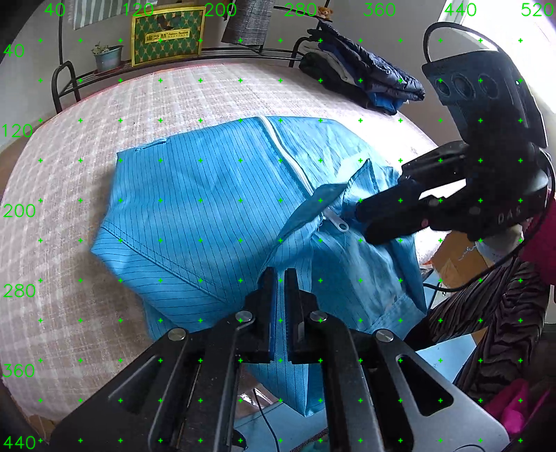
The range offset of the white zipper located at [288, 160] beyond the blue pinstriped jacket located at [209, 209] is 2 inches.
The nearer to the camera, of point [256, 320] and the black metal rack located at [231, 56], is point [256, 320].
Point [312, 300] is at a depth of 4 inches.
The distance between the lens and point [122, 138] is 10 inches.
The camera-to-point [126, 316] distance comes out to 5 inches.
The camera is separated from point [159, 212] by 6 inches.
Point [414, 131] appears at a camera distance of 21 inches.
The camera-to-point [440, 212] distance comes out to 4 inches.
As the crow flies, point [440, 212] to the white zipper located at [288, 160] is 6 inches.
